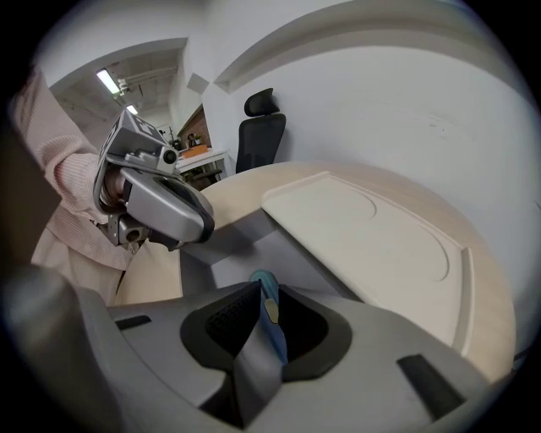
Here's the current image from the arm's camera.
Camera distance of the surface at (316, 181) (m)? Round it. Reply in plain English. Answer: Measured from the camera, the surface at (316, 181) is 0.20 m away.
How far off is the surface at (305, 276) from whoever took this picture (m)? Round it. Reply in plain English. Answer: From the viewpoint of this photo, the surface at (305, 276) is 0.14 m away.
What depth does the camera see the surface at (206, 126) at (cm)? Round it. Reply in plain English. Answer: The range from the camera to the surface at (206, 126) is 165 cm.
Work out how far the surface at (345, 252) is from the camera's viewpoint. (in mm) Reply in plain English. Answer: The depth of the surface at (345, 252) is 101 mm.
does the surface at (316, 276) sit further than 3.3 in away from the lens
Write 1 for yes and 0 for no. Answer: 1
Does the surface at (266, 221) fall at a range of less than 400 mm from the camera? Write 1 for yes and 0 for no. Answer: 1
